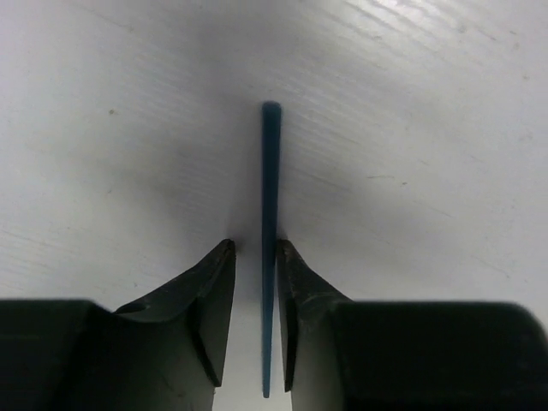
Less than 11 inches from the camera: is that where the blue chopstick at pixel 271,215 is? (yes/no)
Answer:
Yes
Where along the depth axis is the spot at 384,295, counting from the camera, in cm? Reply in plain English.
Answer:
The spot at 384,295 has a depth from the camera of 16.6 centimeters.
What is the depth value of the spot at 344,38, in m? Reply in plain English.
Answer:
The z-distance from the camera to the spot at 344,38 is 0.104 meters.
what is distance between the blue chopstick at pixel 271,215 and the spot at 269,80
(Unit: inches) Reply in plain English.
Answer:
Measured in 3D, the distance from the blue chopstick at pixel 271,215 to the spot at 269,80 is 2.1 inches.
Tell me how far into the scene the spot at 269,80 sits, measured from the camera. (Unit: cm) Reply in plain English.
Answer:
The camera sees the spot at 269,80 at a depth of 11.1 centimeters.
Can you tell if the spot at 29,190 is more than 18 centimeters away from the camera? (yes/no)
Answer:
No
